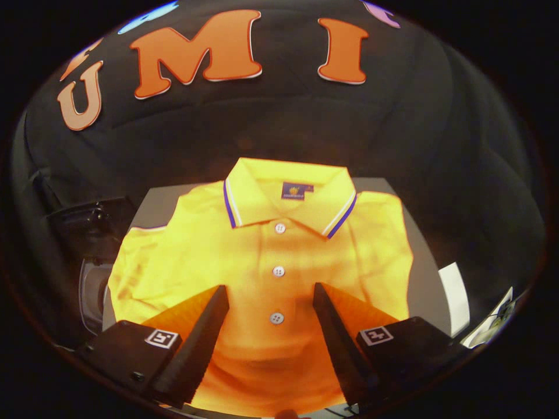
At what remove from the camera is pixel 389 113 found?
53.9 centimetres

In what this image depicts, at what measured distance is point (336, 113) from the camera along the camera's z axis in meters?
0.535

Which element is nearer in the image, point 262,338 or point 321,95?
point 262,338

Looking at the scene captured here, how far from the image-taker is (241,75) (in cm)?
39.2

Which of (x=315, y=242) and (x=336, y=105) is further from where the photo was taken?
(x=336, y=105)

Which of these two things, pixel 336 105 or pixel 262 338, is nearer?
pixel 262 338

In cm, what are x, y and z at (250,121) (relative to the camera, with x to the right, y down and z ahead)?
(-8.4, -30.6, 52.0)

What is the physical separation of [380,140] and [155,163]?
0.854m

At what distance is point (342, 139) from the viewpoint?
2.029 ft

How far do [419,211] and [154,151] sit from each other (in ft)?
4.270

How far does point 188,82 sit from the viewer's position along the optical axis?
371 mm

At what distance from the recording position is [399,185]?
836 mm

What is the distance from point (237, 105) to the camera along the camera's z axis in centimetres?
46.7

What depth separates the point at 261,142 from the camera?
0.584m

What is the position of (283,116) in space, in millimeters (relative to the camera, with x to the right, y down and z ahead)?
(16, -327, 522)

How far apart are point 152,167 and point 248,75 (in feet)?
1.609

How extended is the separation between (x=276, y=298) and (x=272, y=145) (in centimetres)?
56.1
